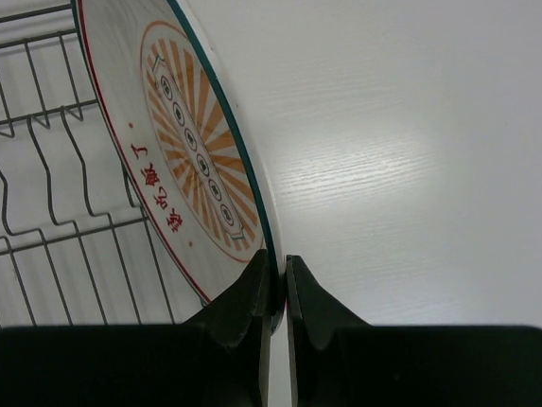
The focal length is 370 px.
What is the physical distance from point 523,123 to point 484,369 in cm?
41.8

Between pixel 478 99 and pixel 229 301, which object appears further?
pixel 478 99

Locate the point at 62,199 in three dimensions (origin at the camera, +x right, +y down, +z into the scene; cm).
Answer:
(-19.6, -0.4, 35.5)

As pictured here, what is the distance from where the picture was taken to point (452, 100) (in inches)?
14.14

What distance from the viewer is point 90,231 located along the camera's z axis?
0.356 meters

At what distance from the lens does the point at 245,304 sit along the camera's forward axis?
9.2 cm

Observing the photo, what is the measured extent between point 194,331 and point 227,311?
4.9 cm

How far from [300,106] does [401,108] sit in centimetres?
9.9

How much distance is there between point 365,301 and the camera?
369 mm

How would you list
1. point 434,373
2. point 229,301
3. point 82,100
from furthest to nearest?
1. point 82,100
2. point 229,301
3. point 434,373

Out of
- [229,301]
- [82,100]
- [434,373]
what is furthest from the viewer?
[82,100]

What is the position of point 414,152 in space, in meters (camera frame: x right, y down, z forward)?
(0.141, -0.050, 0.361)

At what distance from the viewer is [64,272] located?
0.360 metres

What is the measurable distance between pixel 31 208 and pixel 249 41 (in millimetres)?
259

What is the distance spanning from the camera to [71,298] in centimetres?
36.2

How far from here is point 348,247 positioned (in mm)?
365

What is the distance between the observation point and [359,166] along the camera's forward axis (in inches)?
14.19

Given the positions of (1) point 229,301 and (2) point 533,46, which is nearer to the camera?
(1) point 229,301

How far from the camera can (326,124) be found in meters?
0.357

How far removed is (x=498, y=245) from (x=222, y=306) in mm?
372

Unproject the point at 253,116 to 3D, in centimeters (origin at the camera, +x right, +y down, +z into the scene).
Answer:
(-1.7, -8.2, 35.5)

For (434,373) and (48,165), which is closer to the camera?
(434,373)

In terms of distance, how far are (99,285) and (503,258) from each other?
1.328 ft
